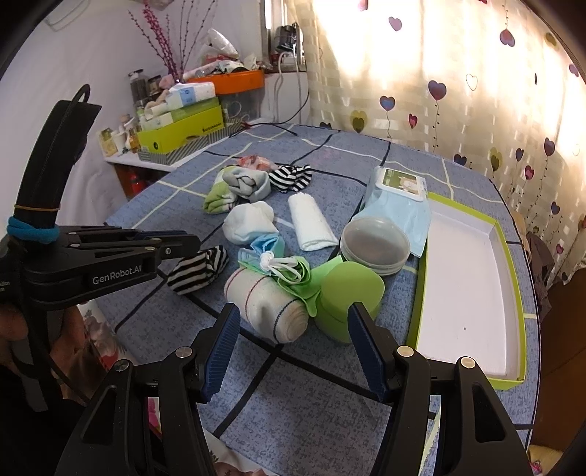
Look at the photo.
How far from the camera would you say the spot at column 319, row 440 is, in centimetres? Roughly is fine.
Around 13 cm.
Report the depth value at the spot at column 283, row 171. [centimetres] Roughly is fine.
Around 37 cm.
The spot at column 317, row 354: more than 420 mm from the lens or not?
No.
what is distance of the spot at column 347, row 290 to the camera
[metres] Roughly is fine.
Around 0.17 m.
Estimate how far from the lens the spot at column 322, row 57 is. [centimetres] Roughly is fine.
Around 50 cm.
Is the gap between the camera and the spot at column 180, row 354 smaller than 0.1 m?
Yes.
